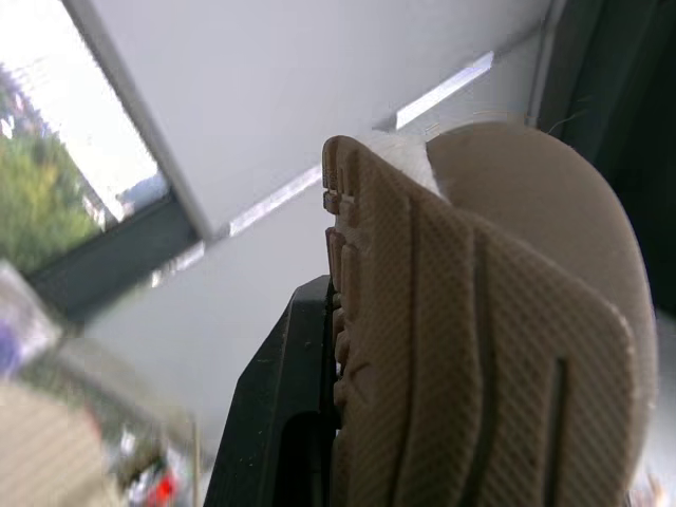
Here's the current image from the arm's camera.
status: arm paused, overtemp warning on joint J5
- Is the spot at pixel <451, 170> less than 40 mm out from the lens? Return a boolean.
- False
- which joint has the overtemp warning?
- The overtemp warning is on joint J5.
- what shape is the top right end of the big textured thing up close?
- Rounded
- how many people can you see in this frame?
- None
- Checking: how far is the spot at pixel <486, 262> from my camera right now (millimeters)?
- Maybe 54 mm.
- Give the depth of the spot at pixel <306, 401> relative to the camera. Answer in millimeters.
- About 64 mm from the camera.
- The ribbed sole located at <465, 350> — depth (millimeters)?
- Depth: 54 mm.
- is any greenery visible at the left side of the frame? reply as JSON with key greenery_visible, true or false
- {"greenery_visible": true}
